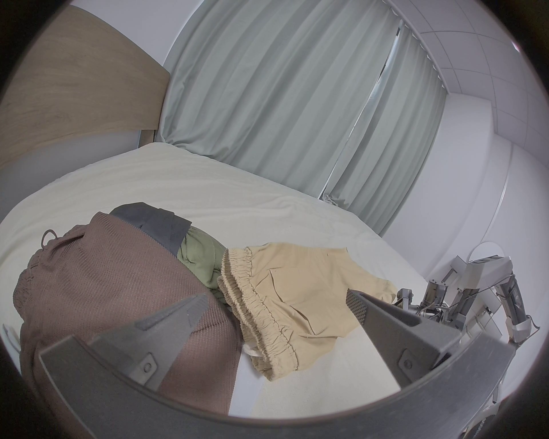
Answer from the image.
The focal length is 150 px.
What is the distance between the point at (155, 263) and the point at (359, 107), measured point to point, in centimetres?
Close to 157.6 centimetres.

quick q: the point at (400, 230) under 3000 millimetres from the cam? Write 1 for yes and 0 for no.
1

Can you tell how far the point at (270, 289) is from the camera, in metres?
Looks like 0.200 metres.

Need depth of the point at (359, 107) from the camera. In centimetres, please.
I'd estimate 97.4 centimetres.

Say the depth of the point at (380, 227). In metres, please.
Roughly 1.786 metres from the viewpoint.

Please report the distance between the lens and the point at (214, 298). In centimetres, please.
16.7 centimetres, roughly.

